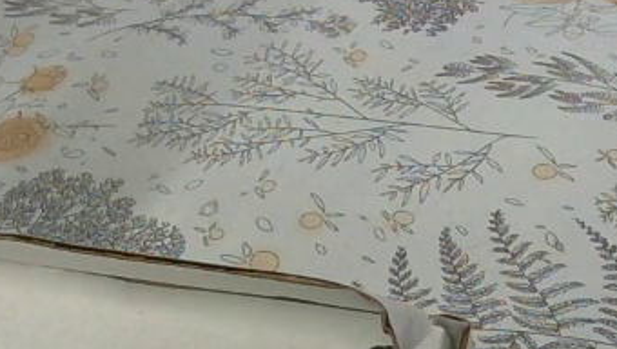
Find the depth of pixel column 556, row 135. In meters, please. That's 0.300 m.
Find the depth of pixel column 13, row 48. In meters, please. That's 0.410 m.
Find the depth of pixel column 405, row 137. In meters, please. That's 0.315 m.
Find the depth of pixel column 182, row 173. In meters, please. That's 0.323 m.
